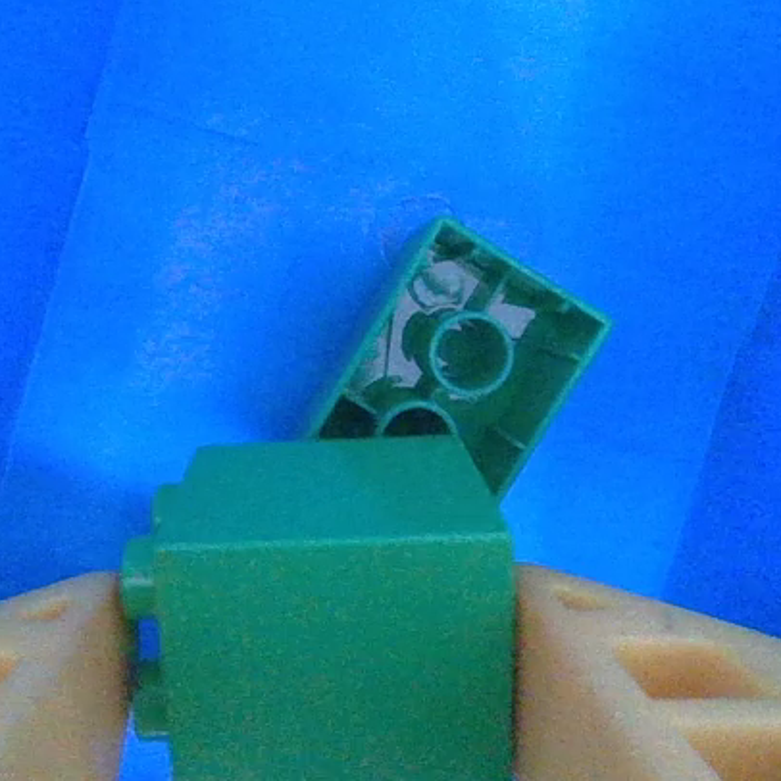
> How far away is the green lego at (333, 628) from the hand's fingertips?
Roughly 1.6 cm.
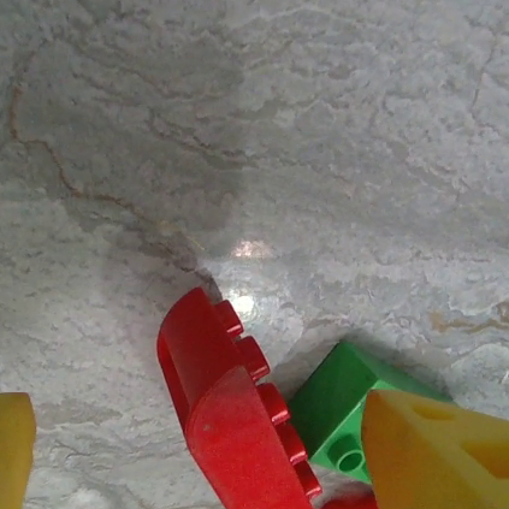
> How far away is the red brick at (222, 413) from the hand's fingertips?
Roughly 0.7 cm.
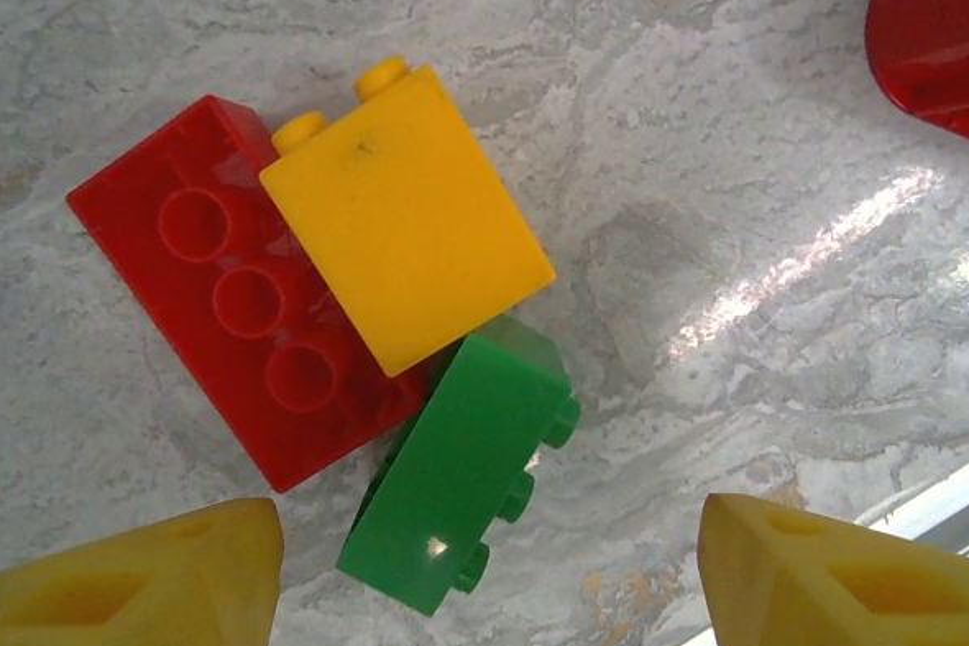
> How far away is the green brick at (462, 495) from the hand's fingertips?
Roughly 1.5 cm.
